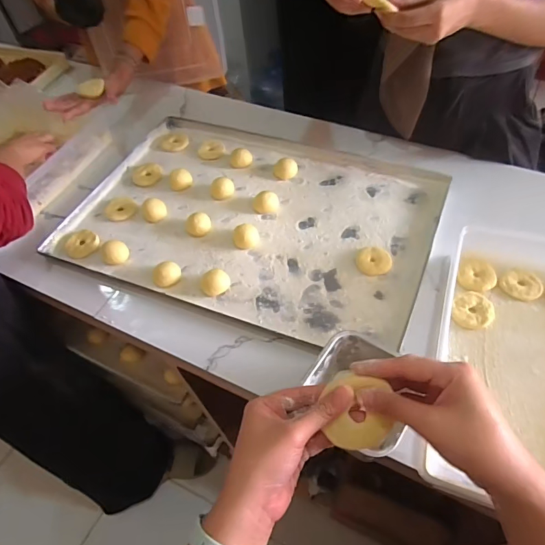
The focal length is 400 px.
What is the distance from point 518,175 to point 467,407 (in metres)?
0.605

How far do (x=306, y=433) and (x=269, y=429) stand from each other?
0.029 metres

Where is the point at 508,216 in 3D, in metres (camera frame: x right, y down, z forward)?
(0.414, -0.097, 0.694)

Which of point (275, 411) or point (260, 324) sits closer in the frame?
point (275, 411)

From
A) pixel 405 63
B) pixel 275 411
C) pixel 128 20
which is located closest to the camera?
pixel 275 411

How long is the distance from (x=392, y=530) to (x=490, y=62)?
2.893 ft

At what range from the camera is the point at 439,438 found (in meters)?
0.270

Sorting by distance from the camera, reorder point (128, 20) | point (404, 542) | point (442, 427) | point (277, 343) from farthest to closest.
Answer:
point (128, 20)
point (404, 542)
point (277, 343)
point (442, 427)

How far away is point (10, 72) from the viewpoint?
1.032m

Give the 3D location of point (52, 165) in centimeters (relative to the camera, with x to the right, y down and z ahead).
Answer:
(-39.8, -19.1, 78.4)

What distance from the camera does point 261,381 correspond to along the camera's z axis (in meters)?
0.537

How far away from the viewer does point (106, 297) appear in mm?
643

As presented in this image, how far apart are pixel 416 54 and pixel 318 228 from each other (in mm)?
317

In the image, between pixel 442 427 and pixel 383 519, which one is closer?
pixel 442 427

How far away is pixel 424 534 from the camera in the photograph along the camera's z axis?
75.1cm

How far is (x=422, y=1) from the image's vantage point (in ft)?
1.782

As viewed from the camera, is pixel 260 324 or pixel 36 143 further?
pixel 36 143

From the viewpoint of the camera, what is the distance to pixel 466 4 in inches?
21.23

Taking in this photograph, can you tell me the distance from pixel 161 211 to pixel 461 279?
51.0 centimetres

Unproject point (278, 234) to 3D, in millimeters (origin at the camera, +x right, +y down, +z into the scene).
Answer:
(12, -62, 696)

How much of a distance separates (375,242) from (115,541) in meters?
1.126

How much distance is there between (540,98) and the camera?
2195 mm

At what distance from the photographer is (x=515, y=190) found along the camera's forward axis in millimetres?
706
